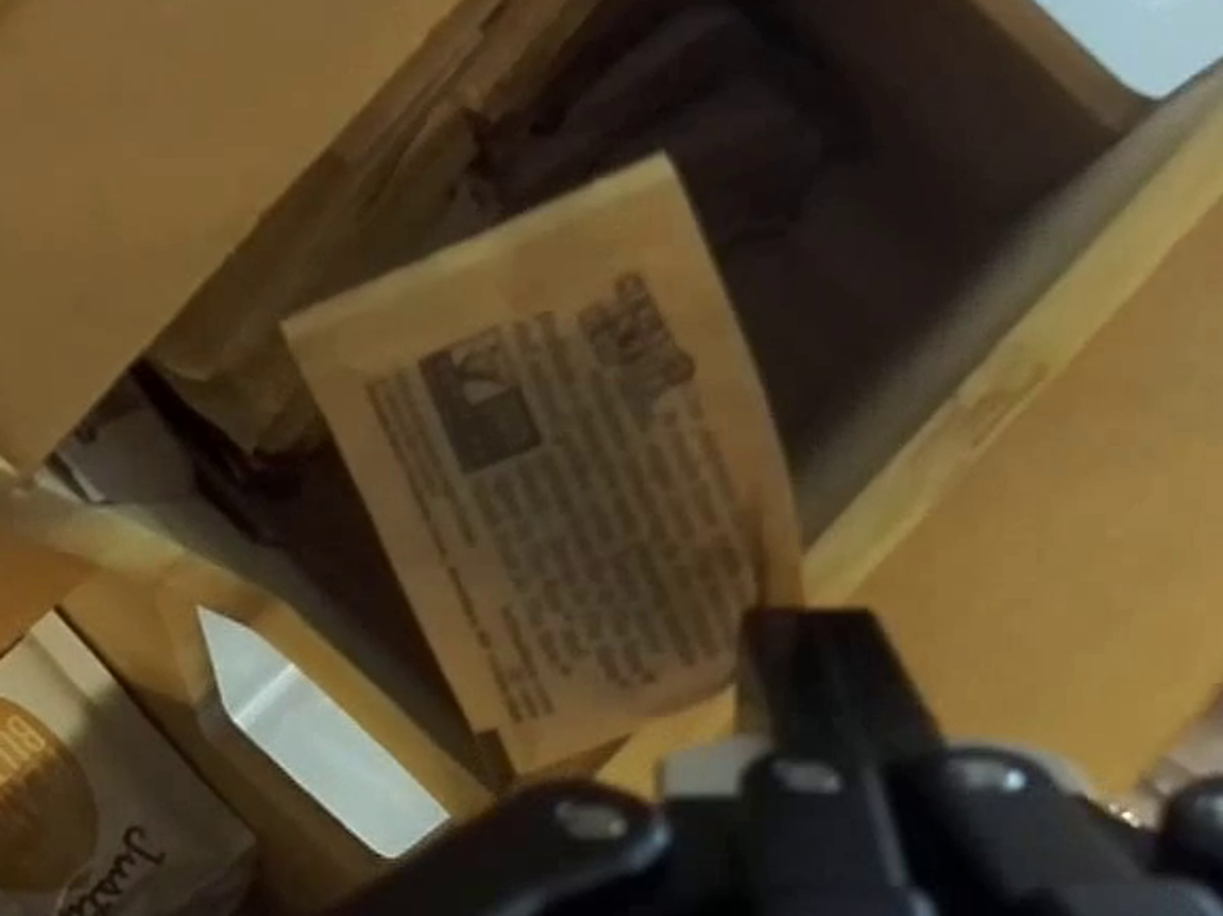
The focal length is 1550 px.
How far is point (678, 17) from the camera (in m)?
0.292
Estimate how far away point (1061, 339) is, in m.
0.194
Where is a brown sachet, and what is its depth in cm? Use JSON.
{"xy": [570, 479], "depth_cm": 17.8}
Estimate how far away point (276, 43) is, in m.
0.198
